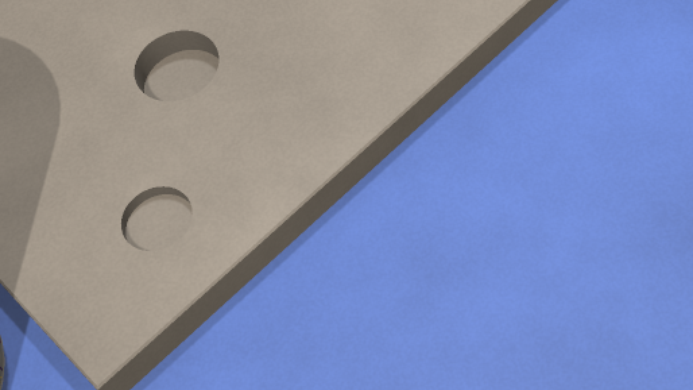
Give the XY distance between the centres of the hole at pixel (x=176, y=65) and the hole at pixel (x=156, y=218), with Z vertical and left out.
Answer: 41 mm
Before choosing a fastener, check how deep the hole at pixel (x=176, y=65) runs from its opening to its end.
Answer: 8 mm
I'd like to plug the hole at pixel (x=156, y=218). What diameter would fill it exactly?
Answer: 16 mm
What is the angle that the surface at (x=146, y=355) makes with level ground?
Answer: 89°
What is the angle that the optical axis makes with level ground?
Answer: 59°
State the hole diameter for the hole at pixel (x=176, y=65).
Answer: 21 mm
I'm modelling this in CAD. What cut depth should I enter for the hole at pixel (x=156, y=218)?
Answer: 4 mm
